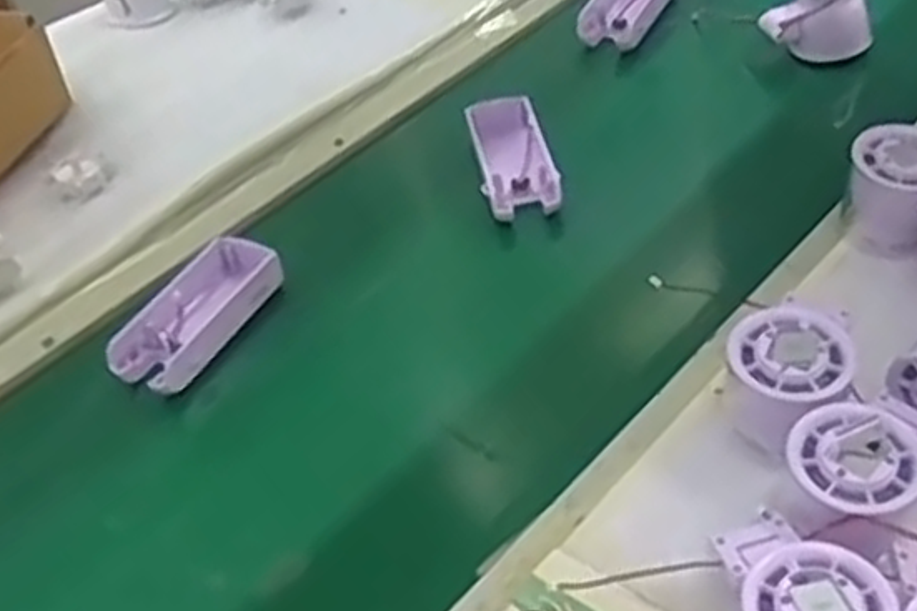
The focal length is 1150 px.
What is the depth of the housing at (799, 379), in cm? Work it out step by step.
Opposite edges: (779, 305), (779, 456)
True span ≈ 7.4 cm
Apparent span = 456 − 305 = 151 px
Depth = focal length × true span ÷ apparent span = 1150 × 7.4 ÷ 151 = 56.4 cm
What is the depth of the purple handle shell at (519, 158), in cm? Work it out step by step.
Opposite edges: (483, 100), (511, 221)
True span ≈ 8.2 cm
Apparent span = √((511 − 483)² + (221 − 100)²) = 124 px
Depth = focal length × true span ÷ apparent span = 1150 × 8.2 ÷ 124 = 76.0 cm
